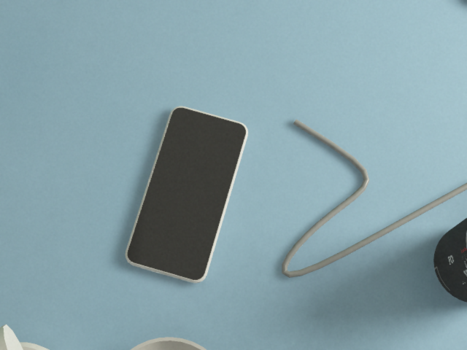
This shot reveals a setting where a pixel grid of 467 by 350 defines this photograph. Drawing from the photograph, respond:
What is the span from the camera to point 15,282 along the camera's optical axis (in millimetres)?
776

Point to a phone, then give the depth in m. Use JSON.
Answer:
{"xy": [187, 195], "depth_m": 0.795}

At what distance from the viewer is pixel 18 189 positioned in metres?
0.799

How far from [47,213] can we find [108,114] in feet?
0.362

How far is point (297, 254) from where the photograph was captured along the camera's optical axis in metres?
0.792

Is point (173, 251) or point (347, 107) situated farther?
point (347, 107)

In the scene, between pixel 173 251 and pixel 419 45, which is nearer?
pixel 173 251

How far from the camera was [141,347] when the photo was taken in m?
0.739

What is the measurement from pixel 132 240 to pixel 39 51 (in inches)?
8.36

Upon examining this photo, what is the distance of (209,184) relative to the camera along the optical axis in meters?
0.798

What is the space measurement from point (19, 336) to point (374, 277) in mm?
326

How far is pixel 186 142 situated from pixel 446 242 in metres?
0.255

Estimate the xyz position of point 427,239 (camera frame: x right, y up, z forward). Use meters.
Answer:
(0.181, -0.060, 0.800)

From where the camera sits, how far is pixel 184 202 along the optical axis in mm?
793

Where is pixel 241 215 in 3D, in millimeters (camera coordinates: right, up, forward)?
(8, -38, 800)

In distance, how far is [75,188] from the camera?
801mm

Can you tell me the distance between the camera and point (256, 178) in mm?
810
